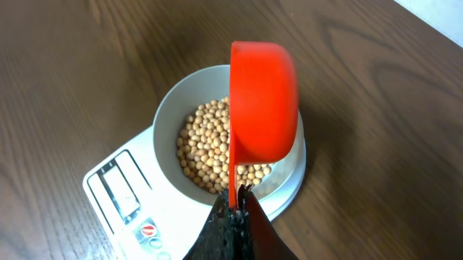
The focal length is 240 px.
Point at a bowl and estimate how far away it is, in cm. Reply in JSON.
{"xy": [203, 87], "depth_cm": 21.8}
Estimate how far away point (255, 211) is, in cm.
7.7
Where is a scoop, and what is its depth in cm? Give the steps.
Location: (264, 104)
Edges: (230, 124), (296, 125)
Size in pixels = sqrt((296 - 230)^2 + (125 - 124)^2) = 66 px
Real size: about 2.8 cm
Distance from the camera = focal length * real size / size in pixels = 240 * 2.8 / 66 = 10.2 cm
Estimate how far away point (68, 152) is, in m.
0.276
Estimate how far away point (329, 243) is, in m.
0.231
